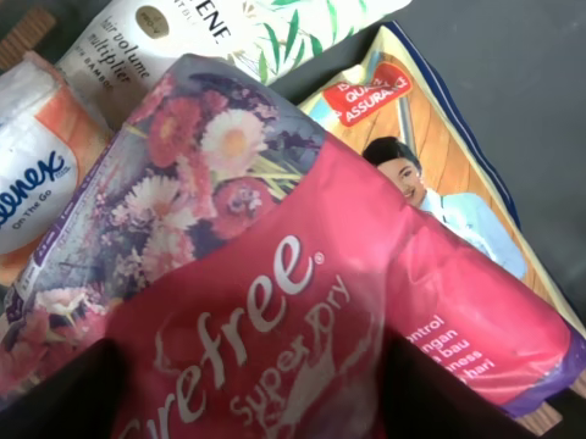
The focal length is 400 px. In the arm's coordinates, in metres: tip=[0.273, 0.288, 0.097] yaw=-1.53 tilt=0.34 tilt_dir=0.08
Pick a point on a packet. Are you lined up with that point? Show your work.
Packet: at (264, 35)
Spot straight below the gripper: (239, 360)
Error right in the image ~ 0.006 m
Error up in the image ~ 0.090 m
Image right, in the arm's axes = (cos(yaw), sin(yaw)) = (cos(-1.53), sin(-1.53)) = (0.041, -0.999)
Image up, in the arm's axes = (-sin(yaw), cos(yaw)) = (0.999, 0.041)
Move = error right * image right + error up * image up = 0.006 * (0.041, -0.999) + 0.090 * (0.999, 0.041) = (0.090, -0.002) m
Goal = tip + move = (0.273, 0.288) + (0.090, -0.002) = (0.363, 0.286) m
Distance to move = sqrt(0.090**2 + (-0.002)**2) = 0.090 m
Lined up (within 0.02 m)? 0.090 >= 0.02, so no
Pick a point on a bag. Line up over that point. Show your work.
Bag: at (232, 249)
Spot straight below the gripper: (239, 360)
Error right in the image ~ -0.002 m
Error up in the image ~ 0.030 m
Image right, in the arm's axes = (cos(yaw), sin(yaw)) = (cos(-1.53), sin(-1.53)) = (0.041, -0.999)
Image up, in the arm's axes = (-sin(yaw), cos(yaw)) = (0.999, 0.041)
Move = error right * image right + error up * image up = -0.002 * (0.041, -0.999) + 0.030 * (0.999, 0.041) = (0.030, 0.003) m
Goal = tip + move = (0.273, 0.288) + (0.030, 0.003) = (0.303, 0.291) m
Distance to move = sqrt(0.030**2 + 0.003**2) = 0.030 m
Lined up to begin with (within 0.02 m)? 0.030 >= 0.02, so no
